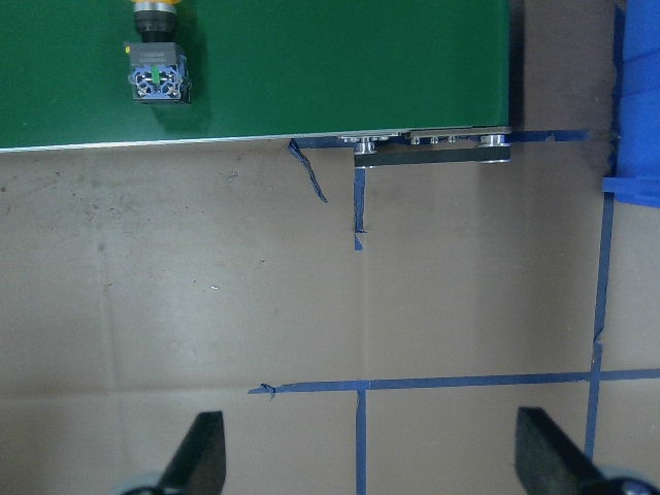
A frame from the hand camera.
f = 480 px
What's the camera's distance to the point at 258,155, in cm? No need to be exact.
44 cm
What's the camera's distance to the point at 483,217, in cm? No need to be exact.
46 cm
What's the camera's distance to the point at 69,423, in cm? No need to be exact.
48 cm
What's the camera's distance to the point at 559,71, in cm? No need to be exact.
43 cm
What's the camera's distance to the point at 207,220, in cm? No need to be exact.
45 cm
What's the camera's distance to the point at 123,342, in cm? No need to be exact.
47 cm
